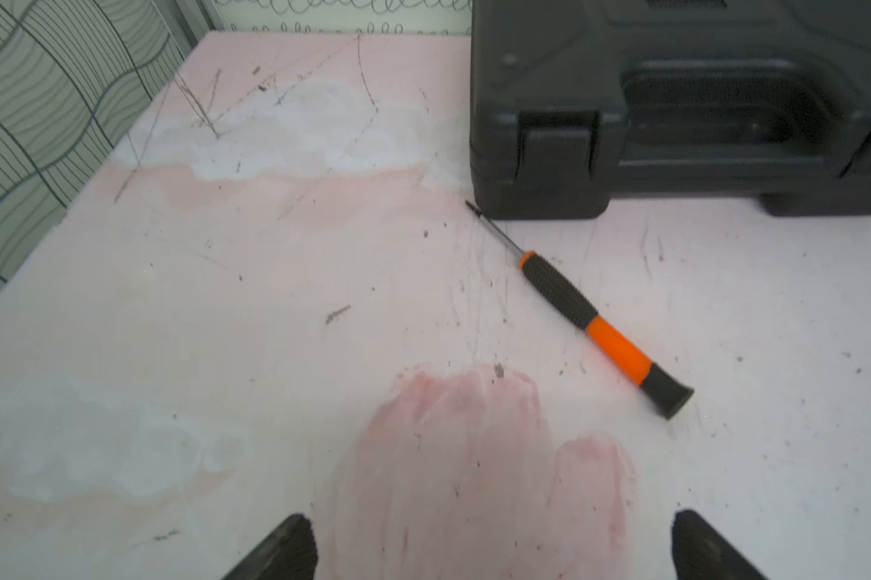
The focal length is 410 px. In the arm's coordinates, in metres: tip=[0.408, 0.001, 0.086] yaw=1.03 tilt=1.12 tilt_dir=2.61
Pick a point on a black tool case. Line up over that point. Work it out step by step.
Black tool case: at (667, 72)
Where the gripper would land: (494, 571)
Offset right in the picture ≈ 0.084 m
Offset up in the picture ≈ 0.184 m
Picture right, in the arm's axes = (cos(yaw), sin(yaw)) = (cos(1.03), sin(1.03)) = (0.515, 0.857)
Picture up, in the arm's axes = (-sin(yaw), cos(yaw)) = (-0.857, 0.515)
Move = offset right · picture right + offset up · picture up = 0.084 · (0.515, 0.857) + 0.184 · (-0.857, 0.515) = (-0.114, 0.167) m
Goal = tip + move = (0.408, 0.001) + (-0.114, 0.167) = (0.294, 0.168) m
Distance to move = √((-0.114)² + 0.167²) = 0.202 m
Lined up before moving (within 0.02 m)? 0.202 ≥ 0.02, so no
